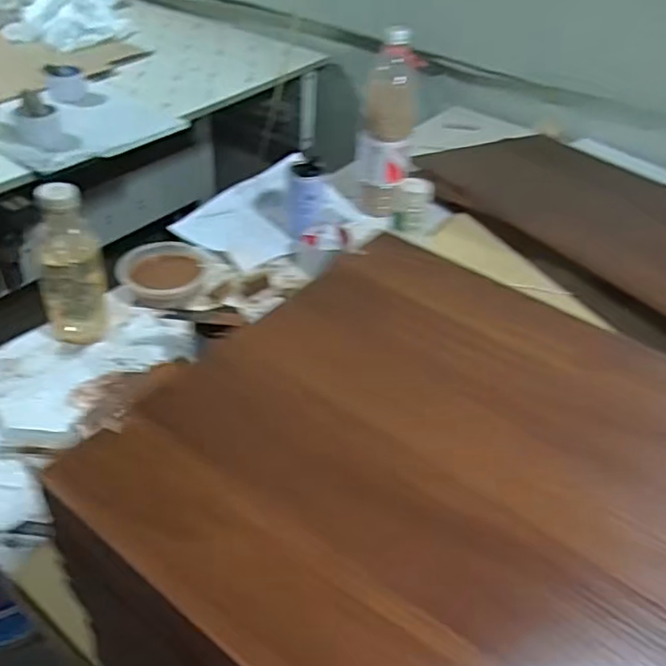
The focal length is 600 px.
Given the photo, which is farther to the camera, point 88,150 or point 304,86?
point 304,86

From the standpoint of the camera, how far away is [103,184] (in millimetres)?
1737

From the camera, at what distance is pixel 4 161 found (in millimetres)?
1143

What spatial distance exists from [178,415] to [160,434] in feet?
0.057

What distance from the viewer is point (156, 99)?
1432mm

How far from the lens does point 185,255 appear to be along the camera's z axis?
91.1 cm

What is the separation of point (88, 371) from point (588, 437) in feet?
1.962

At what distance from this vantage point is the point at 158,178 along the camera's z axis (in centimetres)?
190.7

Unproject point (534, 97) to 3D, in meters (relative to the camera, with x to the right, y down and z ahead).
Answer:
(0.487, -0.568, 1.445)

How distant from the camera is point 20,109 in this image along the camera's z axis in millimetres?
1158

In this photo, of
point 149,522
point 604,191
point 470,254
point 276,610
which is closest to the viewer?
point 276,610

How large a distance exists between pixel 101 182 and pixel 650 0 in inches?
56.52

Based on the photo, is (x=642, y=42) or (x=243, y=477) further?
(x=642, y=42)

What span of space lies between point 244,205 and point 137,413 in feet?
2.540

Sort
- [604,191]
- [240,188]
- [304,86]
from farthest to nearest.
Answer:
[304,86] → [604,191] → [240,188]

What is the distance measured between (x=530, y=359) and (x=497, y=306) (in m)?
0.060

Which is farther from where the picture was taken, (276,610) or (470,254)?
(470,254)

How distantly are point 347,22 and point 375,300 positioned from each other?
59.35 inches

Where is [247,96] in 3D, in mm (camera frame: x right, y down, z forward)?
(-211, -585, 1477)

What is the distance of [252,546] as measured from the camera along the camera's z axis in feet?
0.991

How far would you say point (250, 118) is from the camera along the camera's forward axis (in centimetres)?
195.9

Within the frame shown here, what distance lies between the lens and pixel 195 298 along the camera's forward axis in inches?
35.01

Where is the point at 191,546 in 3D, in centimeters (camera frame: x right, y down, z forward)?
(-7.1, 10.7, 30.0)
